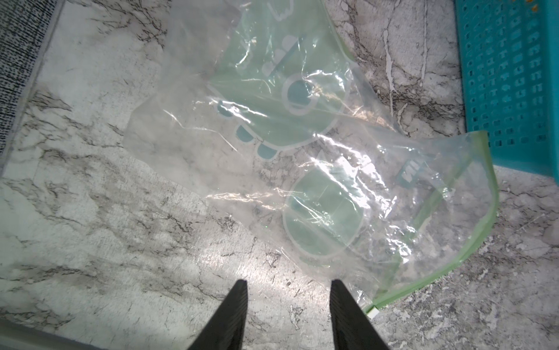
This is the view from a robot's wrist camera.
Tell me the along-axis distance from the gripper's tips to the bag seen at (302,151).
approximately 0.164 metres
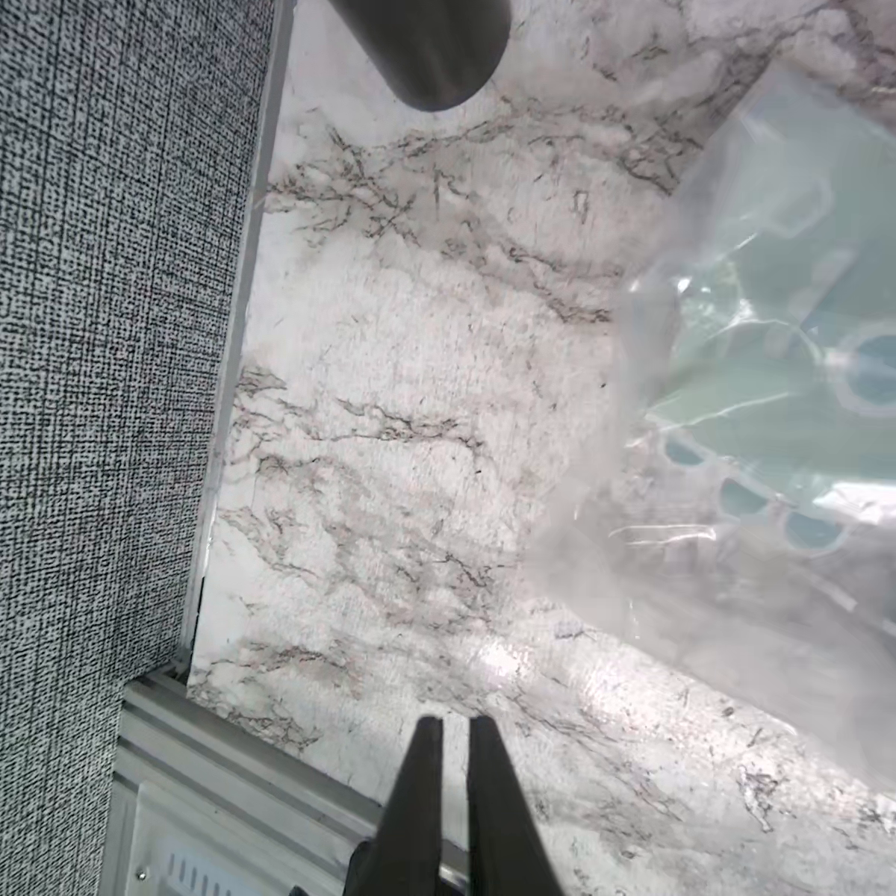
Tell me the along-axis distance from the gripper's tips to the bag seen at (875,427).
approximately 0.141 metres
